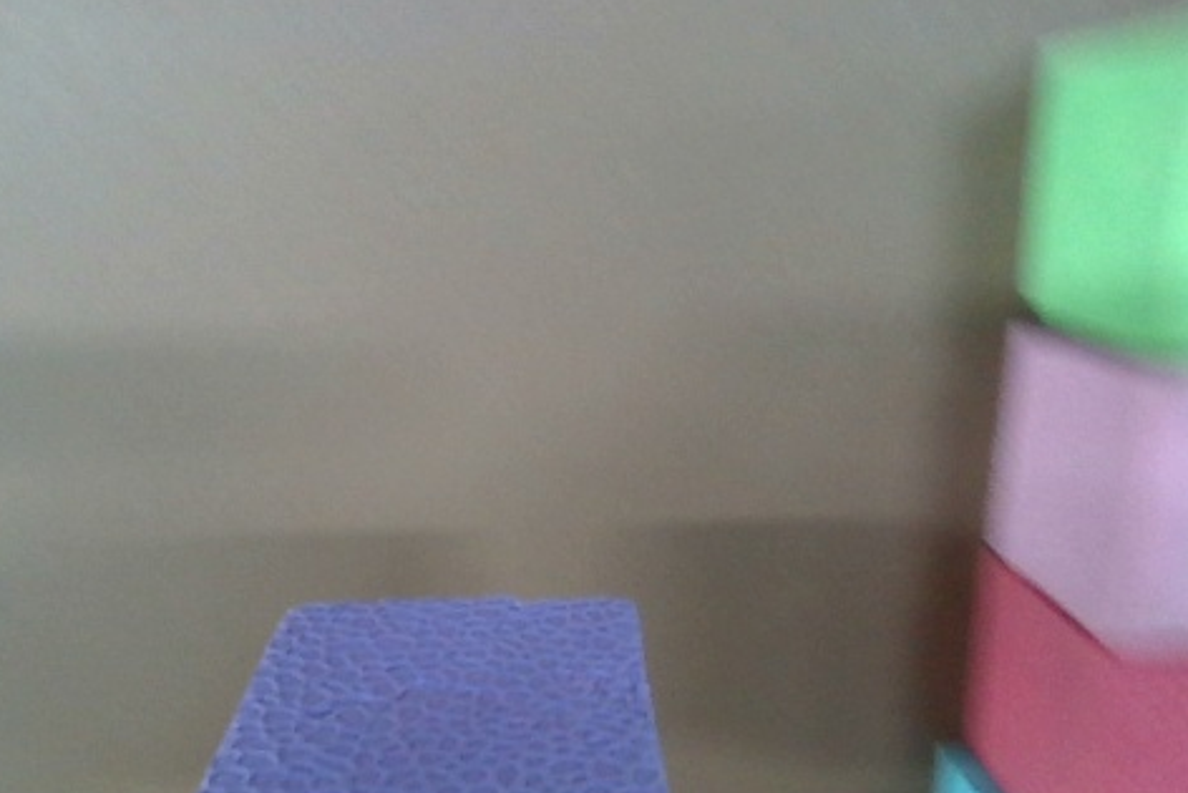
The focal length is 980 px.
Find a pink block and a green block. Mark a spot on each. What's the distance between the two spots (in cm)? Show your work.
Pink block: pixel (1151, 487), depth ≈ 19.8 cm
Green block: pixel (1169, 172), depth ≈ 18.7 cm
Difference across the image ≈ 6.1 cm
Depth difference = 19.8 - 18.7 = 1.1 cm
Straight-line distance = √(difference across the image² + depth difference²) = √(6.1² + 1.1²) = 6.2 cm
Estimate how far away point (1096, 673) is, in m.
0.217
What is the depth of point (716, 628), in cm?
27.3
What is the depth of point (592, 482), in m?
0.261
